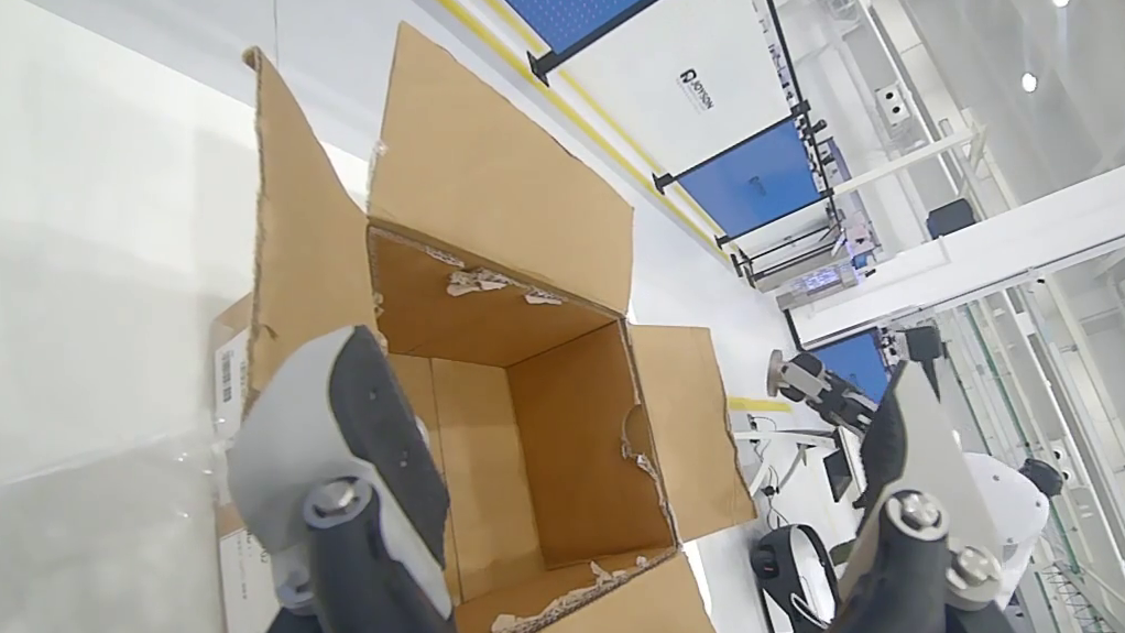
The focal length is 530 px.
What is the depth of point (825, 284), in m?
6.283
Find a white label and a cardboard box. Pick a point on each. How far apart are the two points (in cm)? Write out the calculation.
White label: at (228, 364), depth ≈ 34.2 cm
Cardboard box: at (580, 433), depth ≈ 55.2 cm
Difference across the image ≈ 22.9 cm
Depth difference = 55.2 - 34.2 = 21.0 cm
Straight-line distance = √(difference across the image² + depth difference²) = √(22.9² + 21.0²) = 31.1 cm
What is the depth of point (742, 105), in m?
3.068
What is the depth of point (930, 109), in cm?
660.3
